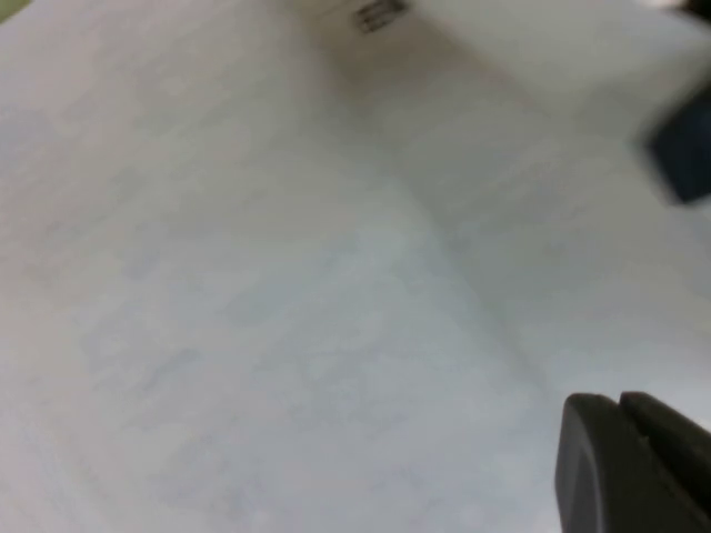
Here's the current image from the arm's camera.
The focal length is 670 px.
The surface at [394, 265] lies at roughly 26 cm from the camera.
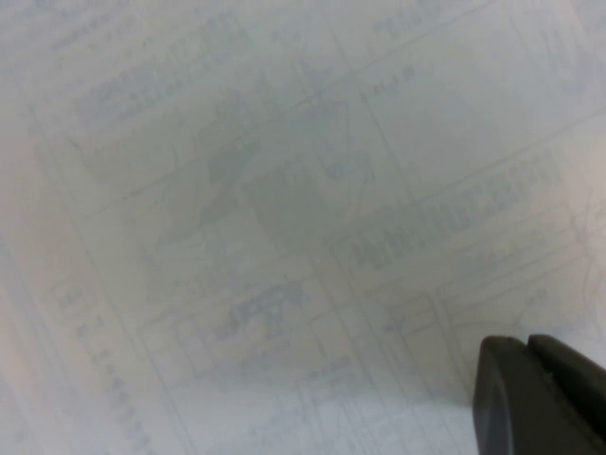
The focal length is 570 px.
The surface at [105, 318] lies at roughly 15 cm from the camera.
